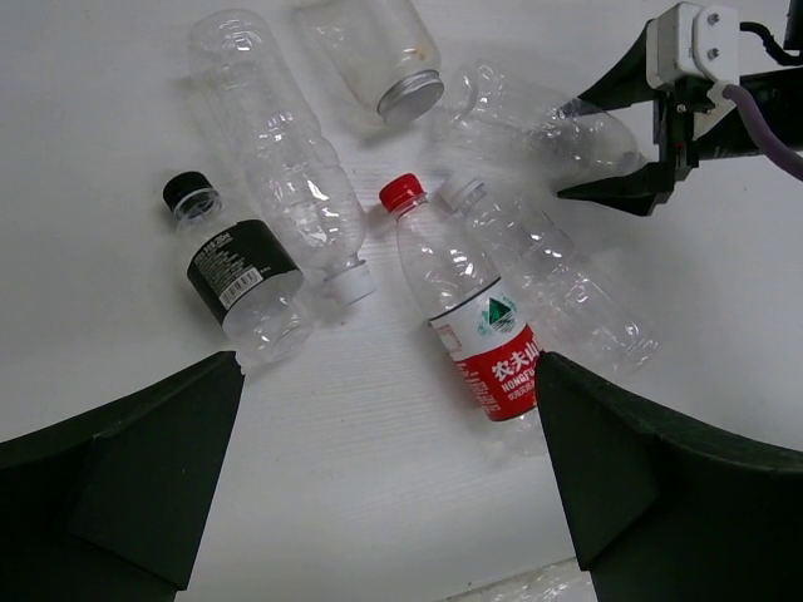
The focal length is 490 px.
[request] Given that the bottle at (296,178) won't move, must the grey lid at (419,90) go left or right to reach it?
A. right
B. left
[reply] B
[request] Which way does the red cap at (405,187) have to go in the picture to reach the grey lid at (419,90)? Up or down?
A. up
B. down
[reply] A
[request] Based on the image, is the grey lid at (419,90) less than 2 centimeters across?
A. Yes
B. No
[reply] B
